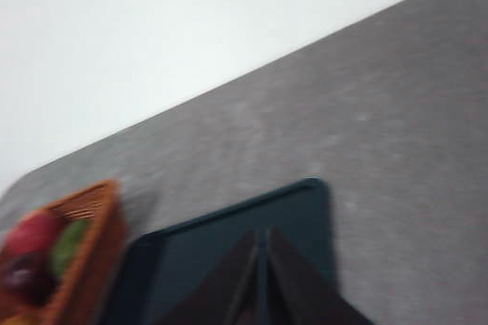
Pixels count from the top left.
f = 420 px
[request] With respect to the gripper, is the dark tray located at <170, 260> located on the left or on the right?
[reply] I'd say left.
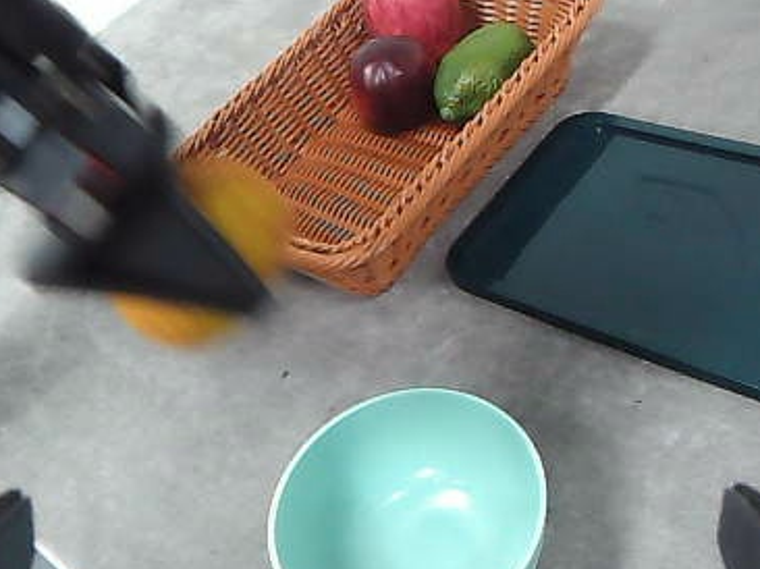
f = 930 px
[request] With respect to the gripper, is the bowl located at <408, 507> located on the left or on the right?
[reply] I'd say right.
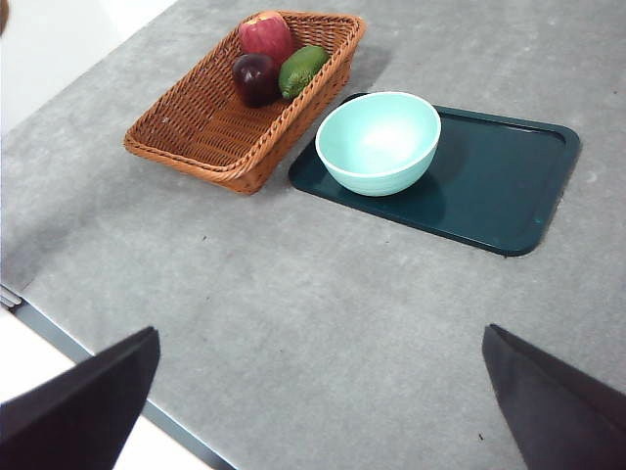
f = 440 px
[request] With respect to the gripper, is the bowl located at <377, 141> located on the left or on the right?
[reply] I'd say right.
